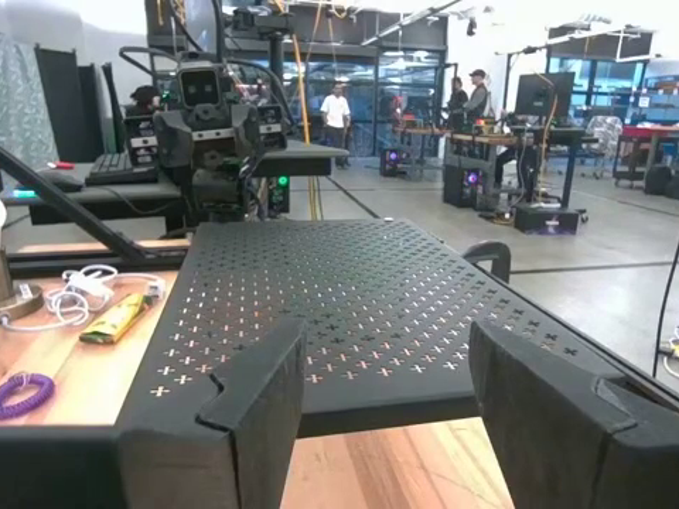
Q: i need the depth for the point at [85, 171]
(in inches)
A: 48.1 in
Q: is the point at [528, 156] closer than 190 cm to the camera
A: No
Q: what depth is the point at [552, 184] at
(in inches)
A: 201.5 in
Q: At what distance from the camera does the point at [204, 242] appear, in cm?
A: 40.4 cm
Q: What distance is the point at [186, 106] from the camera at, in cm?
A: 55.2 cm
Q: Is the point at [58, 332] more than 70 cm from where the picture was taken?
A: No
